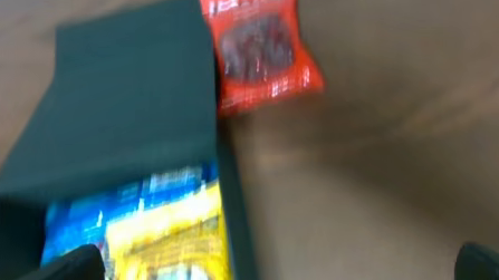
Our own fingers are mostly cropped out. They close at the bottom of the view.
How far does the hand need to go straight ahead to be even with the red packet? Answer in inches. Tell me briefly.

I'd say 12.0 inches.

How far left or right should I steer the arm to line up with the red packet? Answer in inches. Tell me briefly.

0.4 inches to the left, more or less.

